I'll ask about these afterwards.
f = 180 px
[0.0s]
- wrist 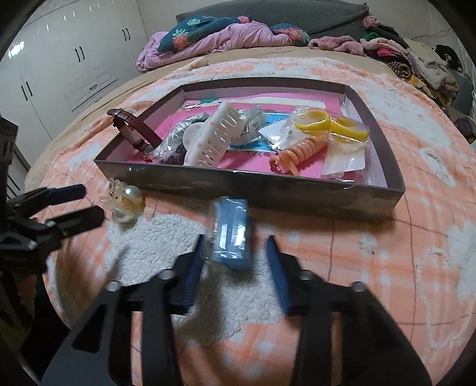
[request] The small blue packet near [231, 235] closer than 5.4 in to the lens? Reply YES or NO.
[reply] YES
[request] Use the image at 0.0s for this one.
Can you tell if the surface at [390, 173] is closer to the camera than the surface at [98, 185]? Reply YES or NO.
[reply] YES
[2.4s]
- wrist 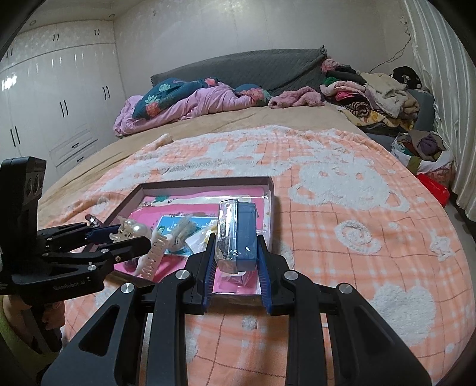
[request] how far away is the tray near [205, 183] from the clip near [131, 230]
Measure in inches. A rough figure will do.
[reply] ~8 in
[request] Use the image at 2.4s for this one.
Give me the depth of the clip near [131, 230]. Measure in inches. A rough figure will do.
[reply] ~6 in
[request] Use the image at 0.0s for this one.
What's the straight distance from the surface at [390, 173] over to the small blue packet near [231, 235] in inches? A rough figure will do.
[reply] ~5 in
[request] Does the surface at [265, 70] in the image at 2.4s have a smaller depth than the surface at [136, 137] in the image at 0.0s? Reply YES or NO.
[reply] NO
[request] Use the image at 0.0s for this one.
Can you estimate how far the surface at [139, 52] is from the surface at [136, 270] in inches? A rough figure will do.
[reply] ~118 in
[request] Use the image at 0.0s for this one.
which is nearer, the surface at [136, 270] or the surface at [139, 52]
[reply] the surface at [136, 270]
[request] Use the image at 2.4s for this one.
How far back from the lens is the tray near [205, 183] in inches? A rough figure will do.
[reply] ~14 in
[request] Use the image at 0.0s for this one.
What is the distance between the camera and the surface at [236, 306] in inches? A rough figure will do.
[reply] ~4 in
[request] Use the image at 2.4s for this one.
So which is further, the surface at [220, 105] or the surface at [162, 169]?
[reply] the surface at [220, 105]
